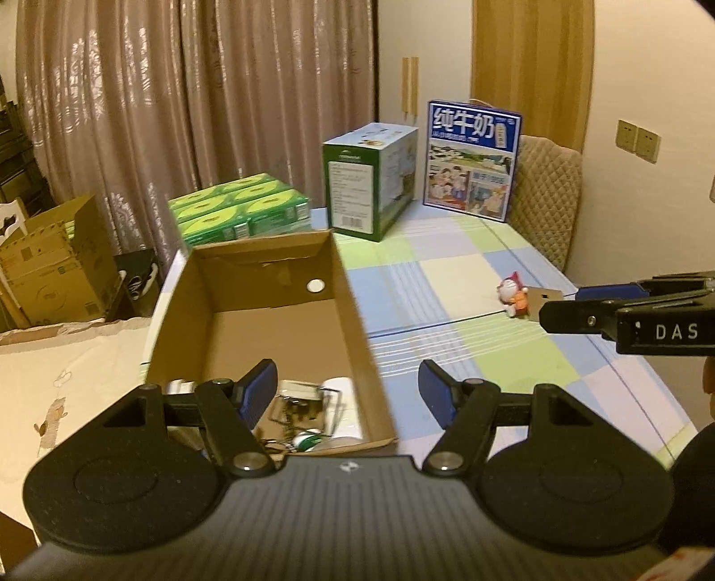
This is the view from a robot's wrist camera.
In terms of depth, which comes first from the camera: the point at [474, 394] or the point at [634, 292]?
point at [474, 394]

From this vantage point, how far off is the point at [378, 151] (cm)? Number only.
59.2

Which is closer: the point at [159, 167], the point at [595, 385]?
point at [595, 385]

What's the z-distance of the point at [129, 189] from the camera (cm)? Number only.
141.4

